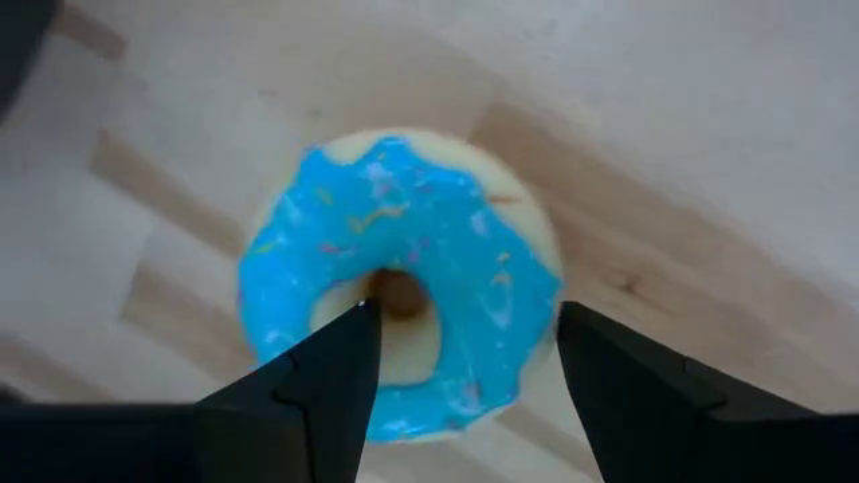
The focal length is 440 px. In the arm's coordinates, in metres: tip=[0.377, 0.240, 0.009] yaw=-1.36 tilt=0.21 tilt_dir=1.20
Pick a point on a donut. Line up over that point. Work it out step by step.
Donut: at (407, 223)
Going straight down, the gripper lands at: (471, 317)
Error right in the picture ~ -0.014 m
Error up in the picture ~ 0.025 m
Picture right, in the arm's axes = (cos(yaw), sin(yaw)) = (cos(-1.36), sin(-1.36)) = (0.209, -0.978)
Picture up, in the arm's axes = (-sin(yaw), cos(yaw)) = (0.978, 0.209)
Move = error right * picture right + error up * picture up = -0.014 * (0.209, -0.978) + 0.025 * (0.978, 0.209) = (0.022, 0.019) m
Target = tip + move = (0.377, 0.240) + (0.022, 0.019) = (0.399, 0.259) m
Distance to move = sqrt(0.022**2 + 0.019**2) = 0.029 m
Lined up before the move (within 0.02 m)? 0.029 >= 0.02, so no
